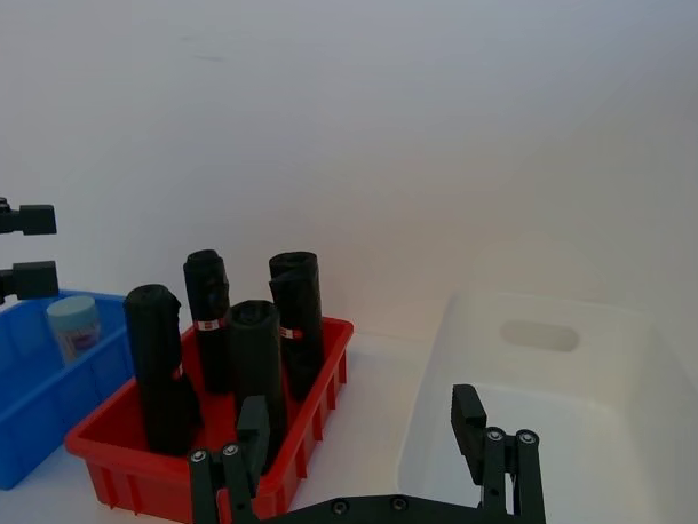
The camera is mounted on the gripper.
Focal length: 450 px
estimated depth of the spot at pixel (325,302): 628 millimetres
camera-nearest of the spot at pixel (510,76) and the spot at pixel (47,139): The spot at pixel (510,76)
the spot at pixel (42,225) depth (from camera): 281 millimetres
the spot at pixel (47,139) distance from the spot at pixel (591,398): 784 millimetres
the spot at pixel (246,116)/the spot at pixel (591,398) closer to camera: The spot at pixel (591,398)
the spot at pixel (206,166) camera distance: 598 millimetres
